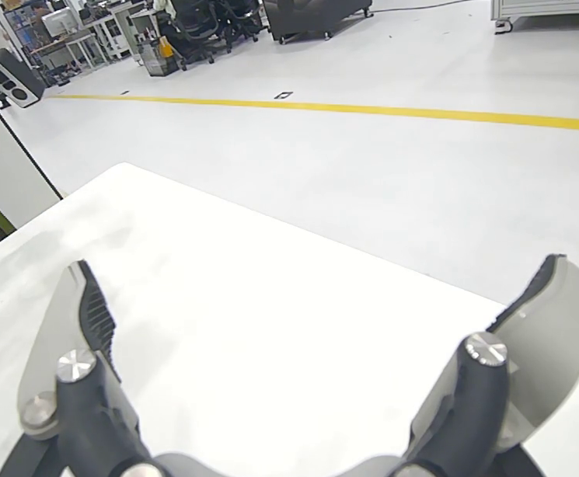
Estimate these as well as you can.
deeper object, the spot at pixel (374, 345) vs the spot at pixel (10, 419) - The spot at pixel (10, 419)
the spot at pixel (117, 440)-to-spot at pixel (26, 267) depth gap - 56.1 centimeters
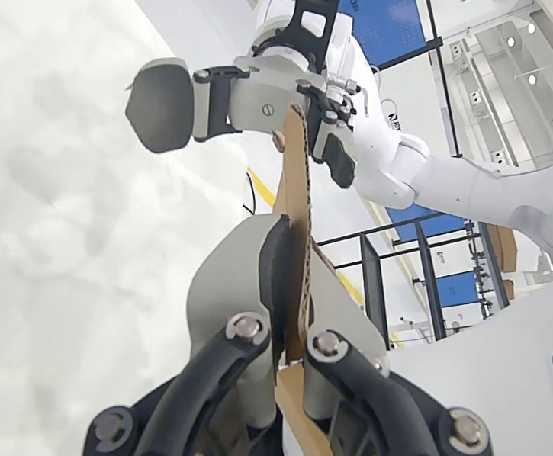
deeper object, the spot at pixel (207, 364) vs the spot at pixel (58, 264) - The spot at pixel (58, 264)
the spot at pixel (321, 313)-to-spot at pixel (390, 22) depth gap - 265.5 centimeters
